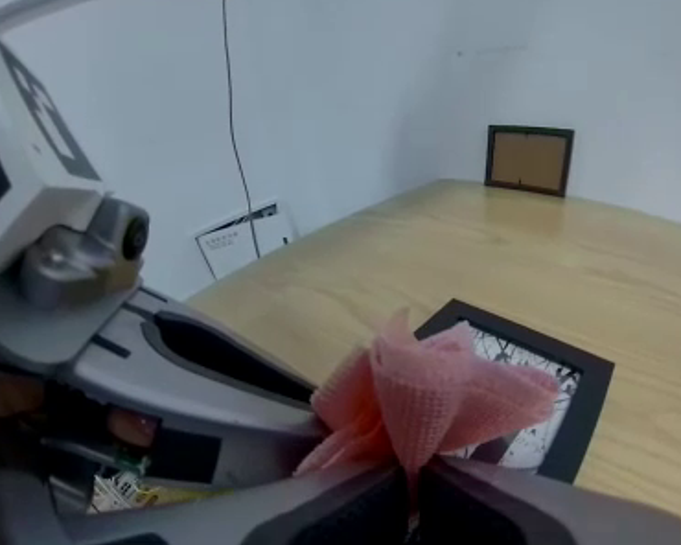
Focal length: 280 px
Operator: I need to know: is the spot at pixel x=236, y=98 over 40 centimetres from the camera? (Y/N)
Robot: Y
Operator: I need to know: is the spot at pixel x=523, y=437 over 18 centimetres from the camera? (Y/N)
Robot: N
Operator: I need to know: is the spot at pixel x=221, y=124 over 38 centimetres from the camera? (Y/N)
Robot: Y
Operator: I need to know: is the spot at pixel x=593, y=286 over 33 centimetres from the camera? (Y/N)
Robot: N
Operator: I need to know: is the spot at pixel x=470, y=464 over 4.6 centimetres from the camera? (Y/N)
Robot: Y
